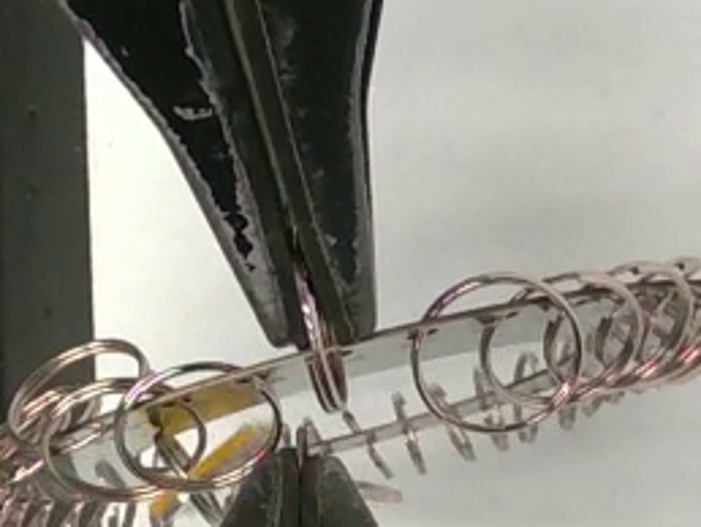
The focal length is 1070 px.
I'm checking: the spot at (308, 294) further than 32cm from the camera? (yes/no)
No
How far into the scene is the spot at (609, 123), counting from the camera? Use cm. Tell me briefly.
Somewhere near 35.6cm.
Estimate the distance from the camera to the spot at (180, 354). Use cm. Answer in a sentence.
It's roughly 33.9cm from the lens.
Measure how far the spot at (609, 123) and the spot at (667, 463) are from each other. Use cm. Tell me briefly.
About 11.1cm.
